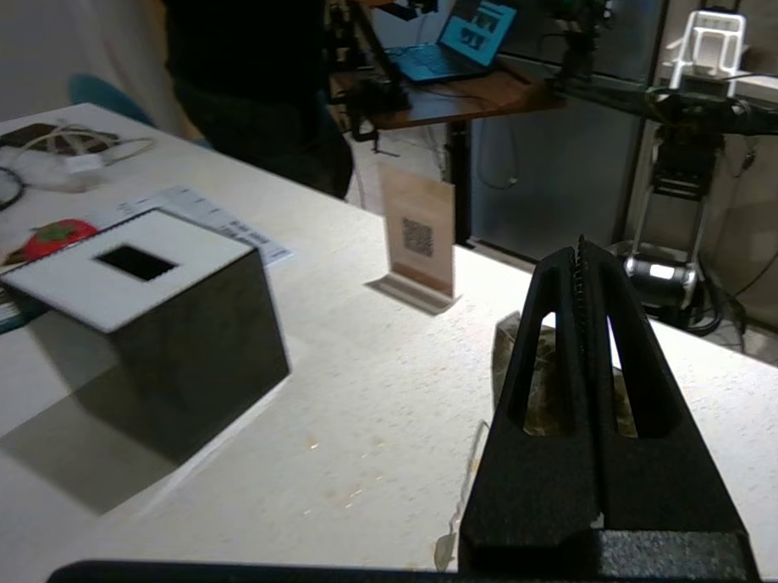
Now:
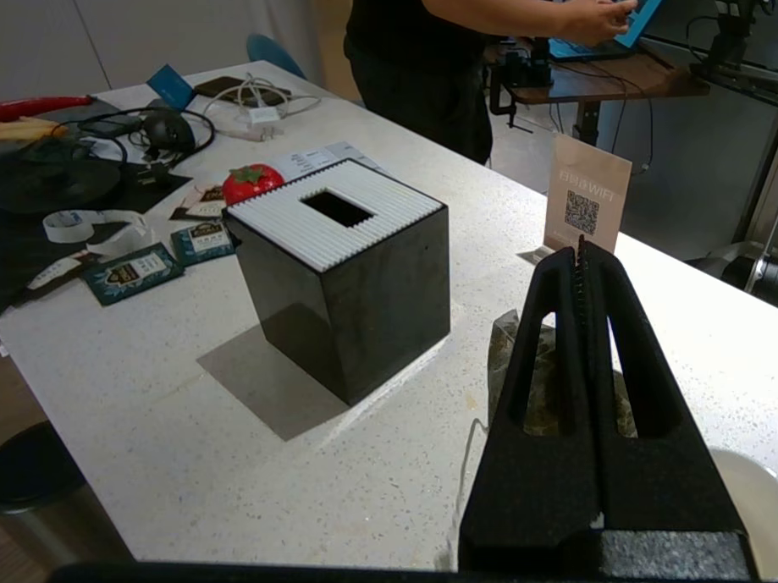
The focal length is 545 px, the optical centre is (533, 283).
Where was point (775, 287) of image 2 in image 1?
[646, 282]
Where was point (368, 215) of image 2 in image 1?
[170, 266]
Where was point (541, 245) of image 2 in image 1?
[387, 273]
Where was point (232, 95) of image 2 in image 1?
[43, 144]
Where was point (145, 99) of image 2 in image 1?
out of view
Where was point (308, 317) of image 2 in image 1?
[111, 380]
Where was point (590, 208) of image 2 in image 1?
[424, 232]
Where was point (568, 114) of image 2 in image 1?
[439, 134]
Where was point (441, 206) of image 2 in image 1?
[252, 250]
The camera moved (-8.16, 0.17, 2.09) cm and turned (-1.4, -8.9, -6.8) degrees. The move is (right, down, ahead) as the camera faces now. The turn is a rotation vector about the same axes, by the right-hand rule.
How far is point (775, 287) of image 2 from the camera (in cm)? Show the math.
Same point in image 1: (646, 282)
Lens distortion: small
Corrected for the turn = (646, 282) rotated by (1.4, 8.9, 6.8) degrees = (738, 288)
Parallax in x = 738 - 775 = -37 px
Pixels from centre = 738 - 533 = 205 px
Depth = (focal length * move right - pixels from centre * move ahead) / parallax = (545 * (-8.16) - 205 * 2.09) / (-37) = (-4447.2 - 428.45) / (-37) = -4875.65 / (-37) = 131.8 cm
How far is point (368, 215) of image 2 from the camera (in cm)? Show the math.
Same point in image 1: (170, 266)
Lens distortion: small
Corrected for the turn = (170, 266) rotated by (1.4, 8.9, 6.8) degrees = (286, 220)
Parallax in x = 286 - 368 = -82 px
Pixels from centre = 286 - 533 = -247 px
Depth = (focal length * move right - pixels from centre * move ahead) / parallax = (545 * (-8.16) - (-247) * 2.09) / (-82) = (-4447.2 - (-516.23)) / (-82) = -3930.97 / (-82) = 47.9 cm
